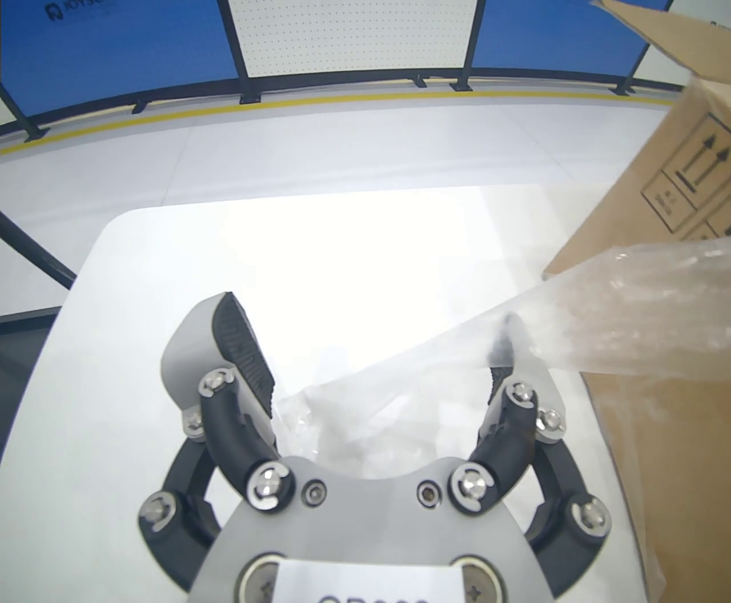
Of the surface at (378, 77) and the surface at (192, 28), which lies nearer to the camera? the surface at (192, 28)
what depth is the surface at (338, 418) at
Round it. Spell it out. eighteen centimetres
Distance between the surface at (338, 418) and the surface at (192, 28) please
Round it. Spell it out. two hundred nineteen centimetres
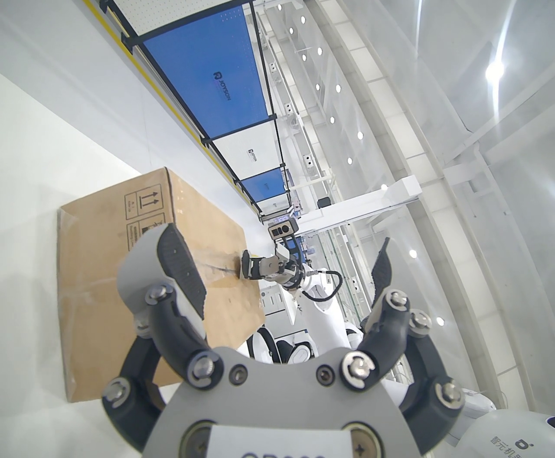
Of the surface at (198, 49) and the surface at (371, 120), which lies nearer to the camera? the surface at (198, 49)
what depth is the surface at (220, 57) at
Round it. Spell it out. two hundred four centimetres
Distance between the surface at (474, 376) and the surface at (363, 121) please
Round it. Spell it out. one thousand fifty-one centimetres
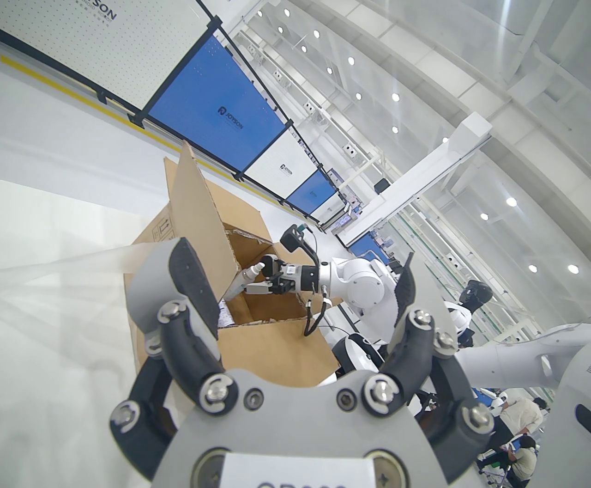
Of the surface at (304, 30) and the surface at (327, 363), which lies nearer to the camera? the surface at (327, 363)
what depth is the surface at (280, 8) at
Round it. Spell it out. eight hundred seventy-one centimetres
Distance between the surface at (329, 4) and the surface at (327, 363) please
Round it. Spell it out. one thousand two hundred six centimetres
